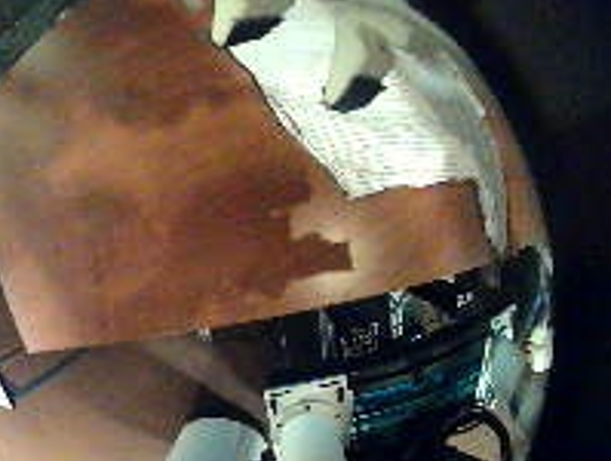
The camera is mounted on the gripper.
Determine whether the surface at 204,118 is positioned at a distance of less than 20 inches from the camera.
yes
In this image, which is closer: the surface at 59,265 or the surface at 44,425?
surface at 59,265
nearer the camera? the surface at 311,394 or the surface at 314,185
surface at 314,185
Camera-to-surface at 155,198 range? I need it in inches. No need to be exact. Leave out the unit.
10
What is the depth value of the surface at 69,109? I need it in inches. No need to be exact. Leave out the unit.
9
